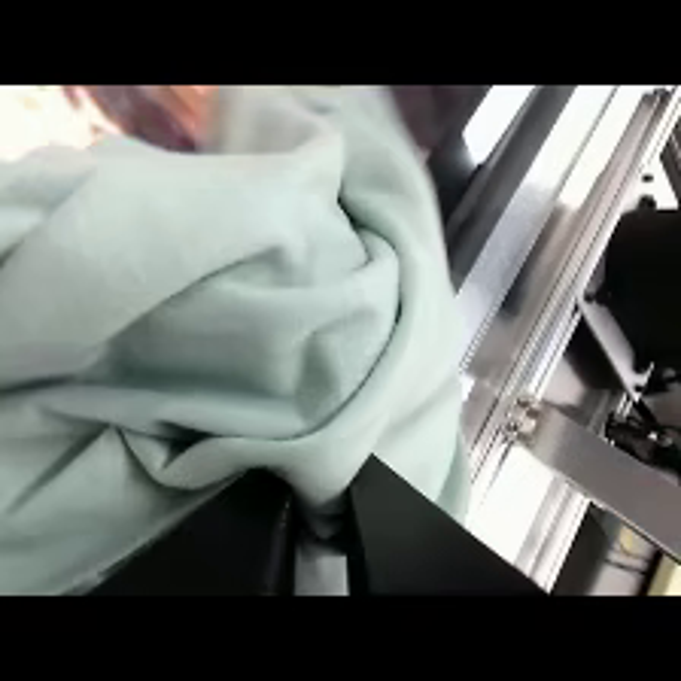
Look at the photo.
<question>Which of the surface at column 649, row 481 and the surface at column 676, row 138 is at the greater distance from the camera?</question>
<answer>the surface at column 676, row 138</answer>
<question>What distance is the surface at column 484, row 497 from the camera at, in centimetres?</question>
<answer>about 50.4 cm</answer>
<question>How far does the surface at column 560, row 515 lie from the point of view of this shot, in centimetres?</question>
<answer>about 58.7 cm</answer>
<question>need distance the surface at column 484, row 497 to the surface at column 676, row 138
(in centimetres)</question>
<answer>about 38.9 cm</answer>
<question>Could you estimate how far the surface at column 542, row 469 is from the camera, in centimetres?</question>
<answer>about 57.4 cm</answer>
